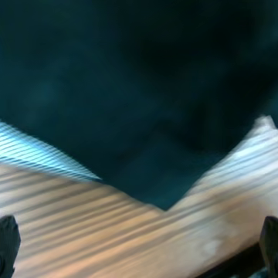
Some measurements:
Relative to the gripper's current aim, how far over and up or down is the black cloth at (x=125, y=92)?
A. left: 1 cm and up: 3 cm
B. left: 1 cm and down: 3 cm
A. left: 1 cm and up: 3 cm
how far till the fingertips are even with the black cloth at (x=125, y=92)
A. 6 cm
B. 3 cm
A. 6 cm
